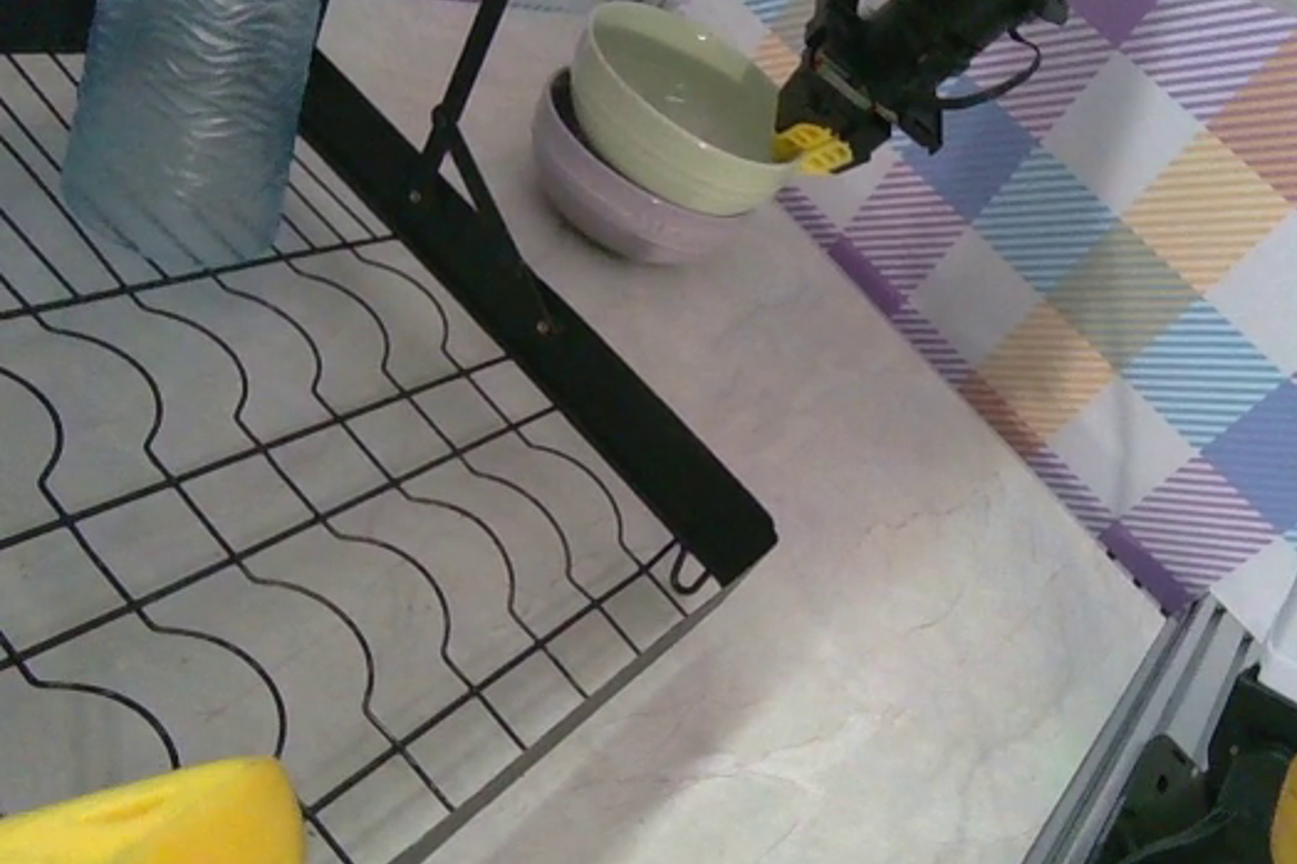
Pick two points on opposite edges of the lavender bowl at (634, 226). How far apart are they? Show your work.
Physical span ≈ 12.9 cm
Opposite edges: (534, 121), (702, 256)
Span in pixels = sqrt((702 - 534)^2 + (256 - 121)^2) = 216 px
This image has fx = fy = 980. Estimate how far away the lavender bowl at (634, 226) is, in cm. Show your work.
Distance = focal length * physical span / span in pixels = 980 * 12.9 / 216 = 58.5 cm
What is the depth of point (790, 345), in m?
0.684
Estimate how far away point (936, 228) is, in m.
0.843
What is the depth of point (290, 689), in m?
0.336
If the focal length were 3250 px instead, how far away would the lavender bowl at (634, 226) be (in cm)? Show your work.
Distance = focal length * physical span / span in pixels = 3250 * 12.9 / 216 = 194.1 cm
